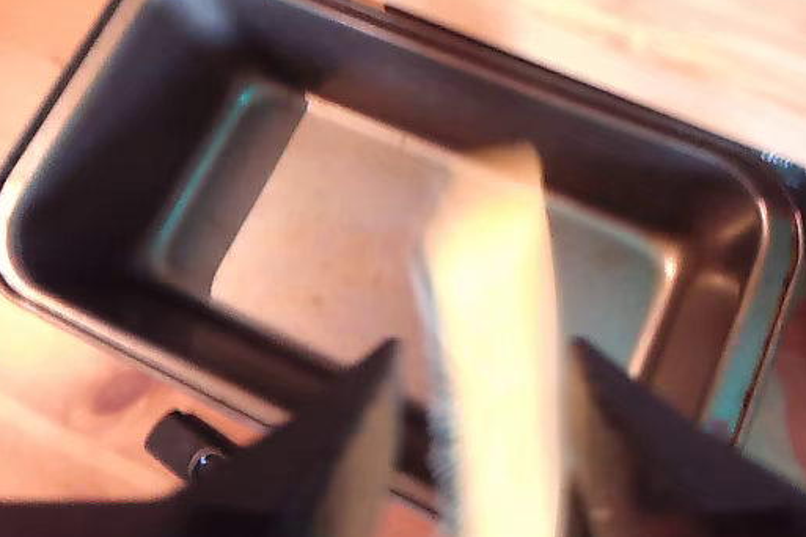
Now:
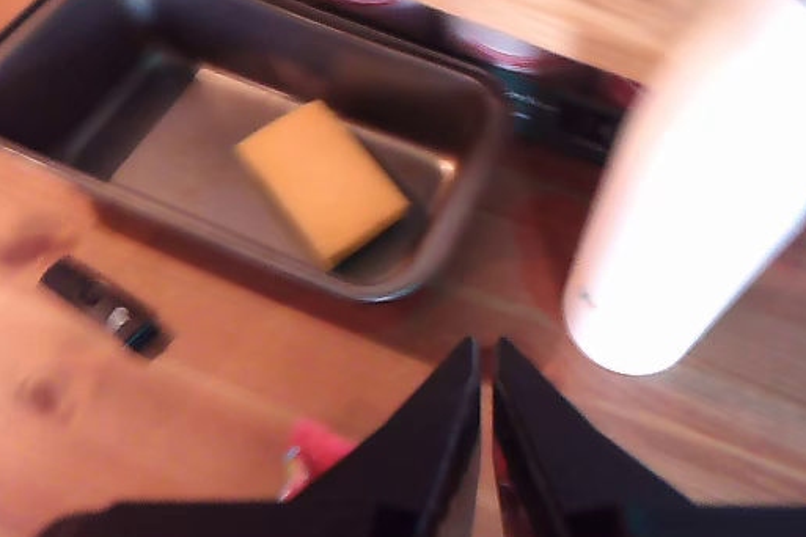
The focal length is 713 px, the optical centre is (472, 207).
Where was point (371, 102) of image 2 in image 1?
[552, 162]
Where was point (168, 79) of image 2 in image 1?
[271, 116]
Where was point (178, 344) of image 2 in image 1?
hidden
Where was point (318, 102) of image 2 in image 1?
[475, 165]
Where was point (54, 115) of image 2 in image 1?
[127, 200]
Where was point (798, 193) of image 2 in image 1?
out of view
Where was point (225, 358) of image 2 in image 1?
out of view
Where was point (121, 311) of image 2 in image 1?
hidden
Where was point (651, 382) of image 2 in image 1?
out of view
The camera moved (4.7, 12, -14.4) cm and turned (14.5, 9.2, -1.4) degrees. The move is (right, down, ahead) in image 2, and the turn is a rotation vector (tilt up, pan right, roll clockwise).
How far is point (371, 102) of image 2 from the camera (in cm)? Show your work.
Same point in image 1: (552, 162)
Lens distortion: small
Without the rotation = (552, 162) rotated by (-14.5, -9.2, 1.4) degrees = (436, 345)
Shift in y = 345 − 102 = 243 px
Pixels from centre = 345 − 207 = 138 px
Depth = (focal length × move down − pixels from centre × move ahead) / shift = (713 × 12 − 138 × (-14.4)) / 243 = (8556 − (-1987.2)) / 243 = 10543.2 / 243 = 43.4 cm
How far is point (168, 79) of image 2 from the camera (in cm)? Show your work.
Same point in image 1: (271, 116)
Lens distortion: small
Without the rotation = (271, 116) rotated by (-14.5, -9.2, 1.4) degrees = (140, 291)
Shift in y = 291 − 79 = 212 px
Pixels from centre = 291 − 207 = 84 px
Depth = (focal length × move down − pixels from centre × move ahead) / shift = (713 × 12 − 84 × (-14.4)) / 212 = (8556 − (-1209.6)) / 212 = 9765.6 / 212 = 46.1 cm
